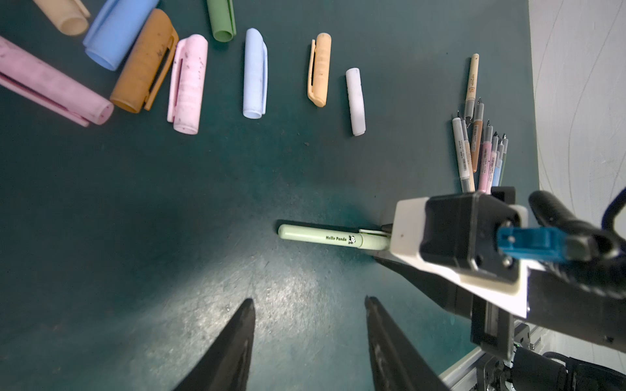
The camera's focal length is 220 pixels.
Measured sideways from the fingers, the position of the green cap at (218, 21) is two inches left.
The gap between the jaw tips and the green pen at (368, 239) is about five inches.
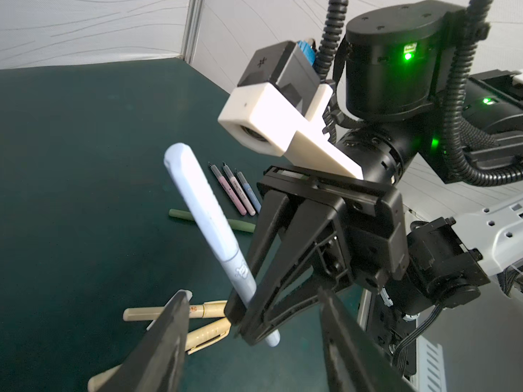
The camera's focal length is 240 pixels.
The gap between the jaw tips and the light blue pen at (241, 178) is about fourteen inches.
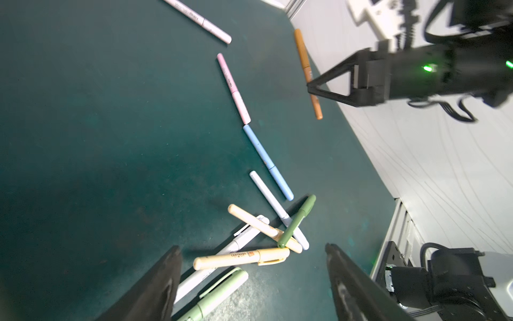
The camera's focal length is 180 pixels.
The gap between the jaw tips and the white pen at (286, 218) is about seven inches.
